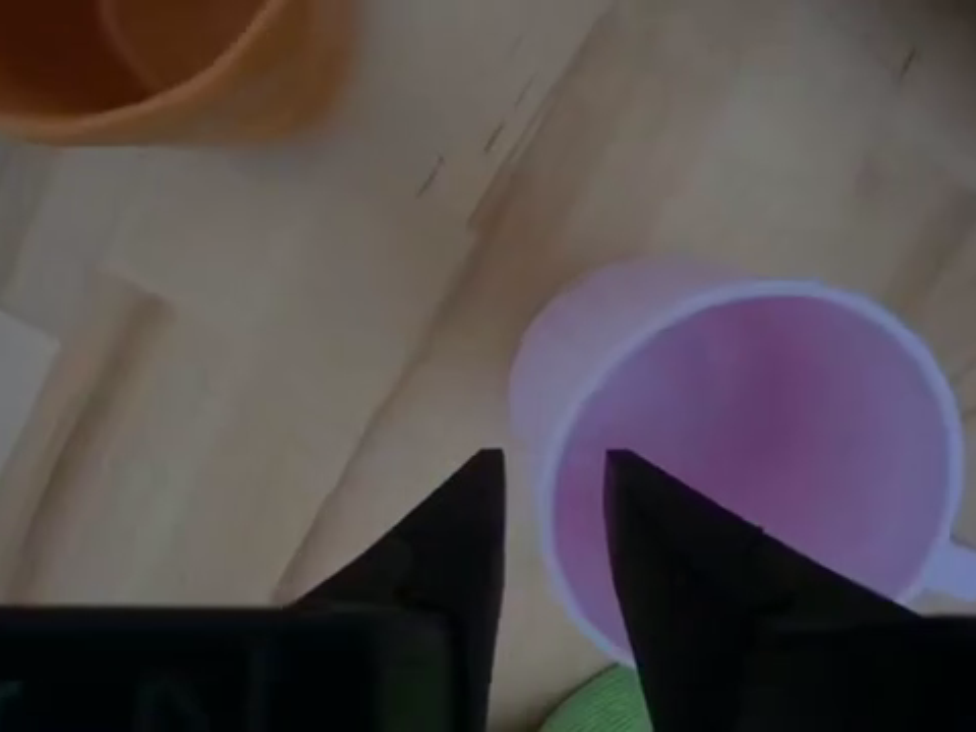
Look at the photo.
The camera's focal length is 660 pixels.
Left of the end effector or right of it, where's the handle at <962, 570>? right
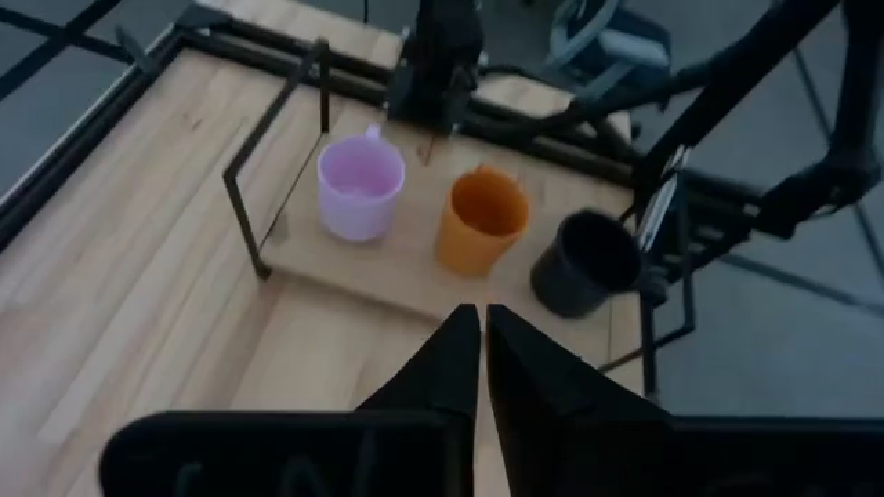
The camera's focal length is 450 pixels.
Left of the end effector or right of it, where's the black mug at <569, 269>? right
